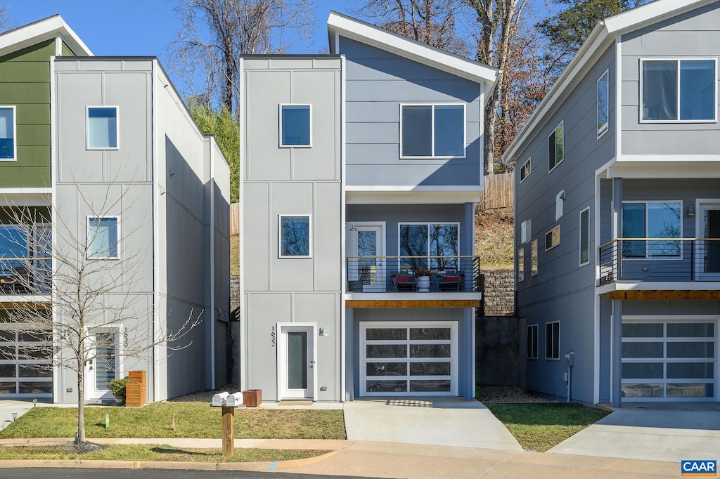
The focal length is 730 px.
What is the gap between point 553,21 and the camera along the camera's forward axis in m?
39.2

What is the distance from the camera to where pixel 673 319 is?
18.1m

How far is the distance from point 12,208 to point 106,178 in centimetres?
304

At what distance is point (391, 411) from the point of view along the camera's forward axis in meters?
17.1

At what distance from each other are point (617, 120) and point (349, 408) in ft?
29.7

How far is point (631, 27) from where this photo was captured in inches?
650

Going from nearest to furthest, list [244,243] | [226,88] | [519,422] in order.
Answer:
[519,422] < [244,243] < [226,88]

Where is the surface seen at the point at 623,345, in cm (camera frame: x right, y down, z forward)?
(647, 262, 1806)

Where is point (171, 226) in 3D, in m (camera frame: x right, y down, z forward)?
(-5.09, -0.35, 19.88)

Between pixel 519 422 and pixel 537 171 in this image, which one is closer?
pixel 519 422

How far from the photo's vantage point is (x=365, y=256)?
20.0m

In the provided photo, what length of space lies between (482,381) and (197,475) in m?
15.2

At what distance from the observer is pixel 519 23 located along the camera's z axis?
38312 millimetres

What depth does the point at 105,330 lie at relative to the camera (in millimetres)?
18250

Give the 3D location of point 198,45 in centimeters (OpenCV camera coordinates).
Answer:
(-933, -1124, 4250)

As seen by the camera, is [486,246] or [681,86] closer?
[681,86]

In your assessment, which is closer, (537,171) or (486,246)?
(537,171)

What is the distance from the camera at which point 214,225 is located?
24656 millimetres

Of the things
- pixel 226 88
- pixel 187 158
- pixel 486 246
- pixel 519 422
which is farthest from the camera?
pixel 226 88

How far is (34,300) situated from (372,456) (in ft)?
33.8

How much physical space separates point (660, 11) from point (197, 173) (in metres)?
14.2

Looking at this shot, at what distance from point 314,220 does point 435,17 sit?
2237 centimetres

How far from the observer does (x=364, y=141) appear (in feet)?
63.0
